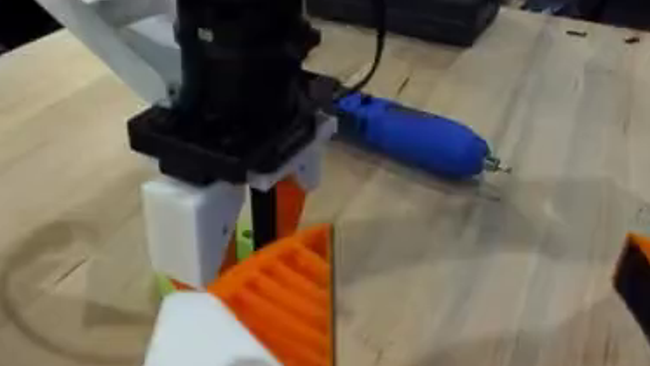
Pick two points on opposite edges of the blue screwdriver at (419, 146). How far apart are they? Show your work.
True size ≈ 4.6 cm
Endpoints: (413, 167), (431, 114)
Size in pixels = √((431 − 413)² + (167 − 114)²) = 56 px
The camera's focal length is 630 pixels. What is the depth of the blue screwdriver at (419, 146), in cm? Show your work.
Distance = focal length × true size / size in pixels = 630 × 4.6 / 56 = 51.8 cm
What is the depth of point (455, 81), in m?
0.707
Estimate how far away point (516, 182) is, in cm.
54.3
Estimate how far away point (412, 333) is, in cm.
39.3
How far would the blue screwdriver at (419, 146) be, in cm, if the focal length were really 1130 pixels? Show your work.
Distance = focal length × true size / size in pixels = 1130 × 4.6 / 56 = 92.8 cm
